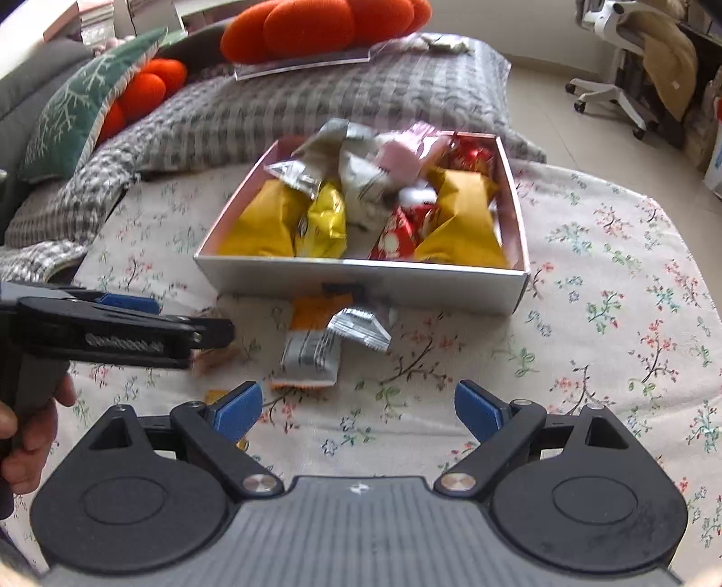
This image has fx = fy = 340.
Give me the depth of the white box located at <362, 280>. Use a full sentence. The distance between the lens and the white box located at <362, 280> is 9 in.
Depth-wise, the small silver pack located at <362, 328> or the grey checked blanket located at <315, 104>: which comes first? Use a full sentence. When the small silver pack located at <362, 328> and the grey checked blanket located at <315, 104> are compared by distance to the camera, the closer is the small silver pack.
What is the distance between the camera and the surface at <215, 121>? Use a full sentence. Measured from the camera, the surface at <215, 121> is 16 in away.
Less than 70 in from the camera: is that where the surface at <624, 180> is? yes
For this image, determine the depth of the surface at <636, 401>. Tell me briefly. The surface at <636, 401> is at a depth of 7 in.
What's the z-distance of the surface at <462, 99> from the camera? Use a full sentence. From the viewpoint of this photo, the surface at <462, 99> is 13 in away.
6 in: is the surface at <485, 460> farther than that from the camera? no
